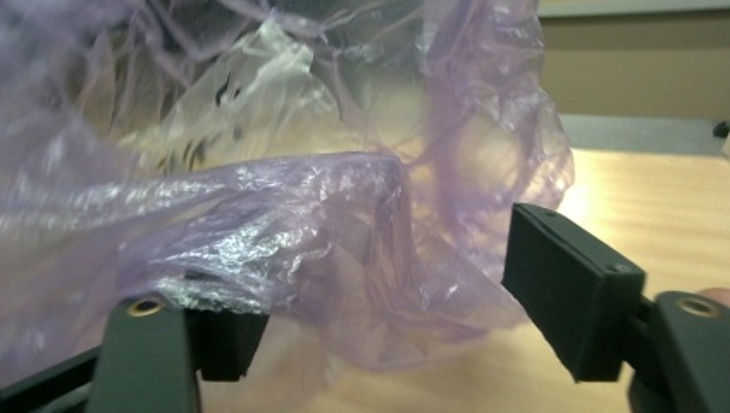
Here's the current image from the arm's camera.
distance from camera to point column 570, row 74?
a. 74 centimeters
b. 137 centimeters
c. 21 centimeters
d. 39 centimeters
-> b
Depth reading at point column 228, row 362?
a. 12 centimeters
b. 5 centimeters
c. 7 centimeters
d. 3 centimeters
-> c
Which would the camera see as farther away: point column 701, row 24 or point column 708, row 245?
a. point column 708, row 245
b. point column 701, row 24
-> b
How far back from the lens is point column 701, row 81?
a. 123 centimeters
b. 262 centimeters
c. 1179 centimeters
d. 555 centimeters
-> a
